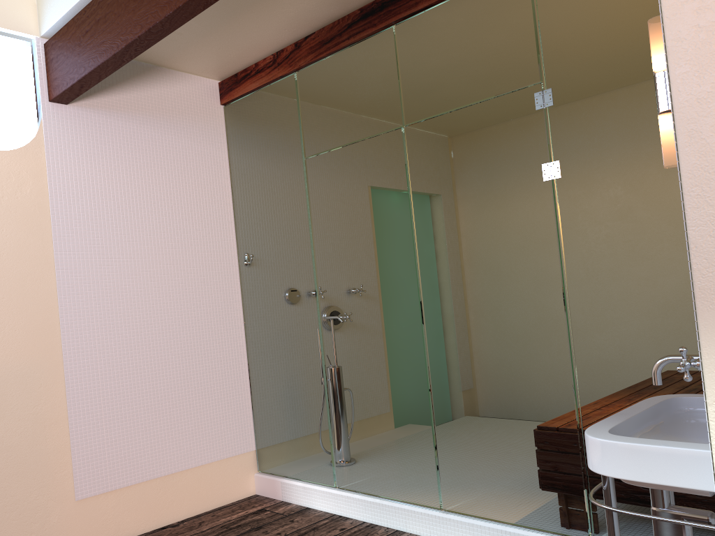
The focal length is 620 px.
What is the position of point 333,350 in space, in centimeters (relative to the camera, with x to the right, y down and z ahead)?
(-13, 30, 323)

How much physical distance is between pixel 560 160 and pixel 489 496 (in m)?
1.42

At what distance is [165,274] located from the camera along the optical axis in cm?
339

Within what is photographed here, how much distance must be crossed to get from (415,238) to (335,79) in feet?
3.20

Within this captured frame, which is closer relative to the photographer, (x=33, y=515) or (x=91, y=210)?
(x=33, y=515)

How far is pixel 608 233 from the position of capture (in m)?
2.22

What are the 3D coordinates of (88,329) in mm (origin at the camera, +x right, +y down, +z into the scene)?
(-1332, 180, 3062)

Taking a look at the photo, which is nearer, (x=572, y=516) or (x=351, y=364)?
(x=572, y=516)

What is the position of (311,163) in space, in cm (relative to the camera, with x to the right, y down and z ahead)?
(-25, -68, 328)

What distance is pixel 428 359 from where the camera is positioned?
2.81 m

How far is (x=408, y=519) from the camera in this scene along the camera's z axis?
2.94 meters

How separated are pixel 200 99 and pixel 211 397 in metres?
1.76

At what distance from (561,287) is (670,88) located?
1296mm

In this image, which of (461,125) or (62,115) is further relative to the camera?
(62,115)

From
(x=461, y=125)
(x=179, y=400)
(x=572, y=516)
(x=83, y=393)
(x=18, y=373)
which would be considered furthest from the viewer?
(x=179, y=400)

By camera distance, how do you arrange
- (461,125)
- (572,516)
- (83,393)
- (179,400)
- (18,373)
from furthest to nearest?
(179,400), (83,393), (18,373), (461,125), (572,516)

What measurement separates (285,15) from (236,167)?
990 mm

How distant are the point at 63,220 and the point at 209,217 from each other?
0.84 m

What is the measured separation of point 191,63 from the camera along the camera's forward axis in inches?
138

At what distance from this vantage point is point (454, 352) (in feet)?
8.88

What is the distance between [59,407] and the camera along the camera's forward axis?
2.94 m

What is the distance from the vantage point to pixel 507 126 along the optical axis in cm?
249

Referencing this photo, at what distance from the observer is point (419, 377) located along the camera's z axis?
9.36ft
